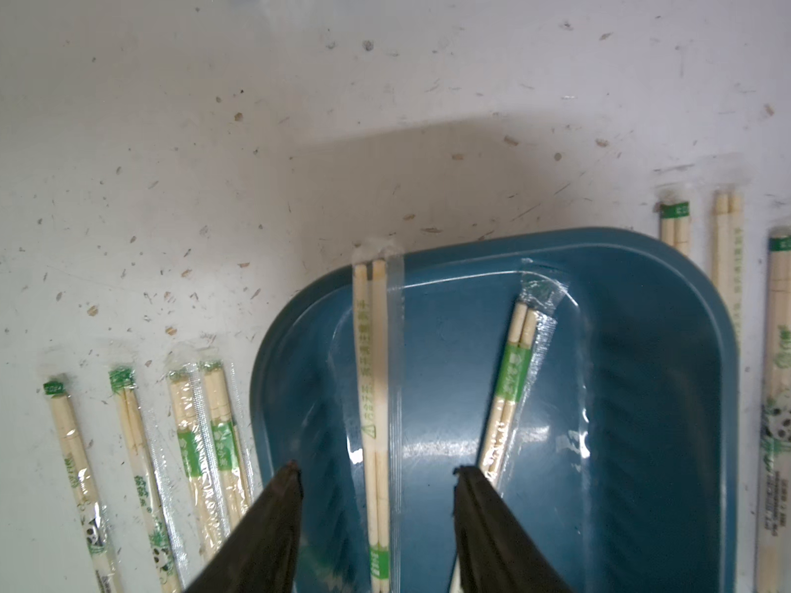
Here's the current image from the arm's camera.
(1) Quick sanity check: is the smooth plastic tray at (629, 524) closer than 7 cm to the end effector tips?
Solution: nope
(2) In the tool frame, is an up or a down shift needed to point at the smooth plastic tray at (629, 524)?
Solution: down
